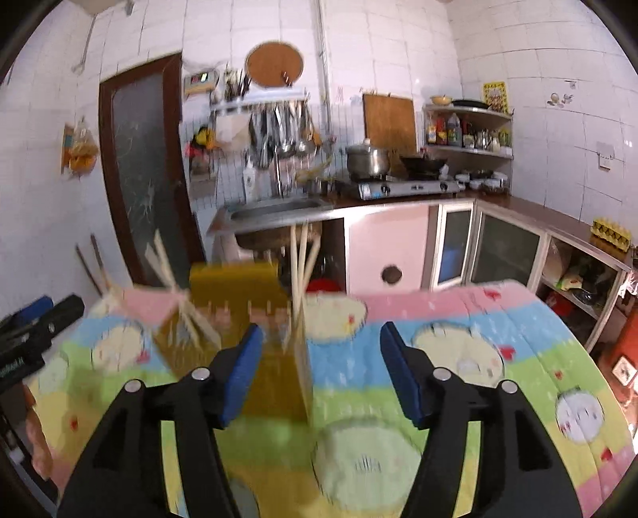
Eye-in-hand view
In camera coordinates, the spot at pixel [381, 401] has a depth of 25.1 cm.
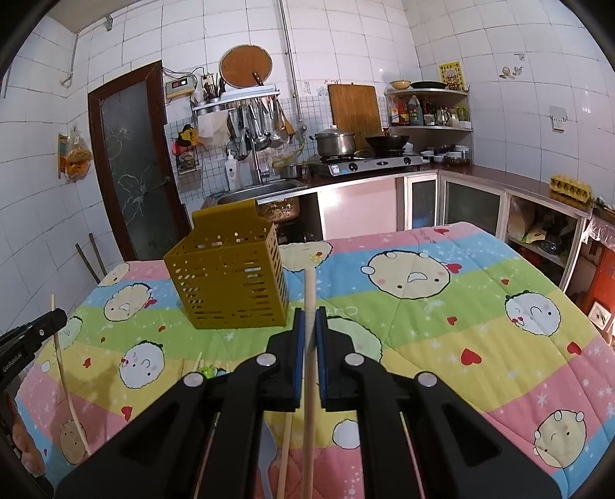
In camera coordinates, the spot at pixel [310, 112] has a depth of 150.4 cm.
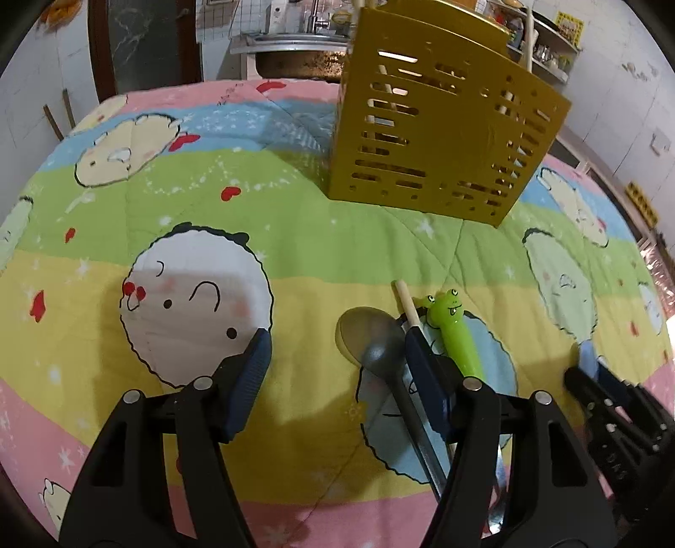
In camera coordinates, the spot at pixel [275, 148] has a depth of 19.5 cm.
